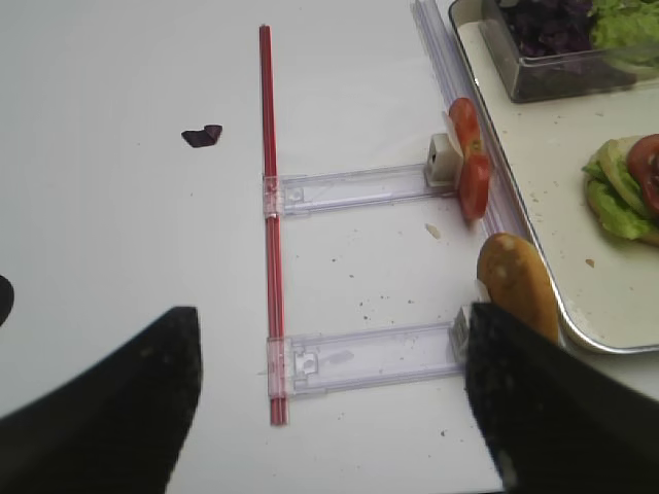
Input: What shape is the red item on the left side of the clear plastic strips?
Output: It is a long, thin, straight rod.
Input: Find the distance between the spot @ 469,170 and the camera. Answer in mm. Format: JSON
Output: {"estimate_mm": 353}
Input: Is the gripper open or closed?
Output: It is open.
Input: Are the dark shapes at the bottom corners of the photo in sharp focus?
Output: No, the dark shapes at the bottom corners are blurry.
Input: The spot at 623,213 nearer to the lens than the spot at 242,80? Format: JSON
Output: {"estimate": true}
